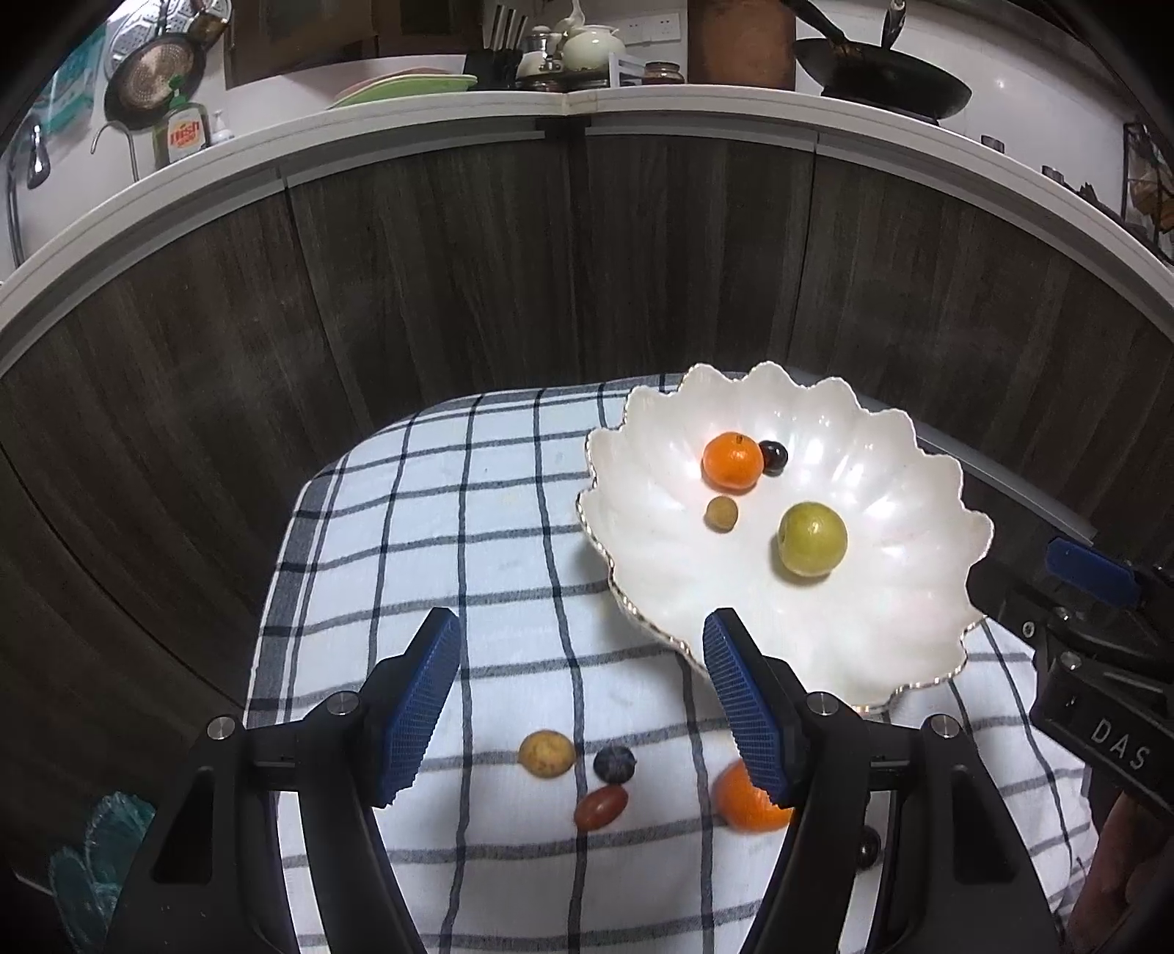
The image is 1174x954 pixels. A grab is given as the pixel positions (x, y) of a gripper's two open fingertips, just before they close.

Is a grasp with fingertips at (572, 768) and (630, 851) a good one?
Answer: No

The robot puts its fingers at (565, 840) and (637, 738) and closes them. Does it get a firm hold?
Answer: Yes

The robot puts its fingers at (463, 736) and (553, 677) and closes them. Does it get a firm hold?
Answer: No

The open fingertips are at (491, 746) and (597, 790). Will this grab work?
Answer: No

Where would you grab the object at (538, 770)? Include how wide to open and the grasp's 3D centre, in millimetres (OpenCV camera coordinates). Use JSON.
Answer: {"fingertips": [[501, 772], [593, 740]], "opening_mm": 50, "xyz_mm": [-17, 131, 202]}

